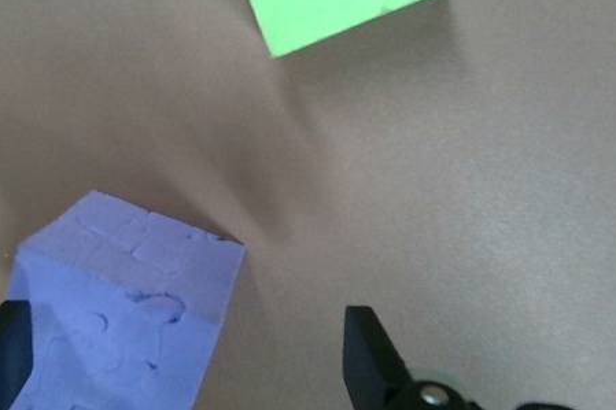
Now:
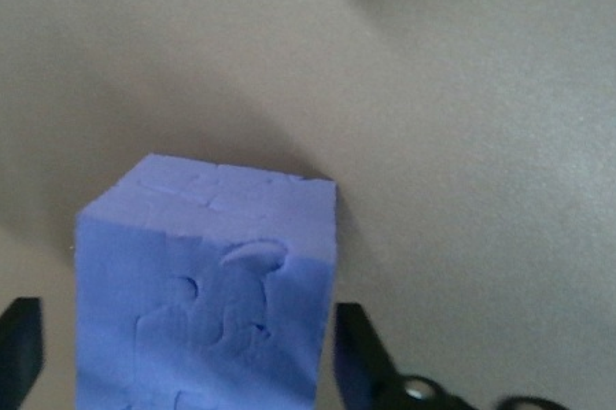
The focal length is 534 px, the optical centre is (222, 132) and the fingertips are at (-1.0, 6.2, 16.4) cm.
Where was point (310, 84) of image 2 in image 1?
[239, 162]
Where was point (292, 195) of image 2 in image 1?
[205, 254]
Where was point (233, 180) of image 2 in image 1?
[159, 230]
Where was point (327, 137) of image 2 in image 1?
[244, 208]
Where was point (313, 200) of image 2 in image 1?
[220, 262]
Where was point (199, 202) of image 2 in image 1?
[125, 248]
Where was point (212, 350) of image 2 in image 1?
[110, 377]
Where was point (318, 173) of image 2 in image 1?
[232, 236]
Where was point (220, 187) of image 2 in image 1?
[145, 235]
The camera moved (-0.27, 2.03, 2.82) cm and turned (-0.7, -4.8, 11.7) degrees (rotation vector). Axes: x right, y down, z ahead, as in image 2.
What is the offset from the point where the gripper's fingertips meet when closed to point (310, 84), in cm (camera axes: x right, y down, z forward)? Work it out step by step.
In image 1: (239, 162)
Lens distortion: small
Corrected for the turn = (239, 162) rotated by (0.7, 4.8, -11.7) degrees = (289, 147)
Parallax in y = 147 - 84 = 63 px
Pixels from centre = 147 - 132 = 15 px
Depth = (focal length × move down - pixels from centre × move ahead) / parallax = (534 × 2.03 - 15 × 2.82) / 63 = (1084.02 - 42.3) / 63 = 1041.72 / 63 = 16.5 cm
Right of the camera = (x - centre x) × depth / focal length = (310 - 222) × 16.5 / 534 = 2.7 cm
Down from the camera = (y - centre y) × depth / focal length = (84 - 132) × 16.5 / 534 = -1.5 cm
Offset = (right, down, depth) - fingertips = (2.7, -1.5, 16.5) - (-1.0, 6.2, 16.4) = (3.7, -7.7, 0.1) cm
Between the fingers? no
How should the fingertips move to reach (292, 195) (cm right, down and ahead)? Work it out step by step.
In image 1: (205, 254)
Lens distortion: small
Corrected for the turn = (205, 254) rotated by (0.7, 4.8, -11.7) degrees = (274, 244)
Parallax in y = 244 - 195 = 49 px
Pixels from centre = 244 - 132 = 112 px
Depth = (focal length × move down - pixels from centre × move ahead) / parallax = (534 × 2.03 - 112 × 2.82) / 49 = (1084.02 - 315.84) / 49 = 768.18 / 49 = 15.7 cm
Right of the camera = (x - centre x) × depth / focal length = (292 - 222) × 15.7 / 534 = 2.1 cm
Down from the camera = (y - centre y) × depth / focal length = (195 - 132) × 15.7 / 534 = 1.9 cm
Offset = (right, down, depth) - fingertips = (2.1, 1.9, 15.7) - (-1.0, 6.2, 16.4) = (3.1, -4.3, -0.7) cm
Between the fingers? no
